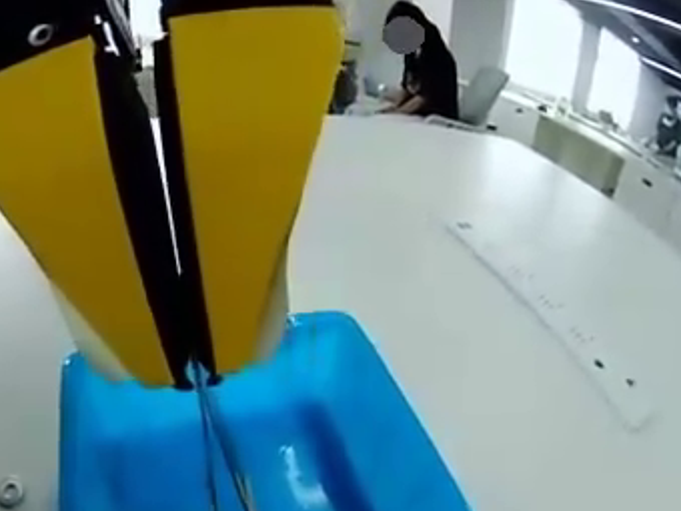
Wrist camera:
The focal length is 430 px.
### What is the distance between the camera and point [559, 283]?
Maybe 378 millimeters.

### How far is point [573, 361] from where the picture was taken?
Depth: 276 millimeters.

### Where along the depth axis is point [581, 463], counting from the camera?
That's 197 millimeters.

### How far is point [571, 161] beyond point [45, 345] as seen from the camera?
2530 millimeters farther.

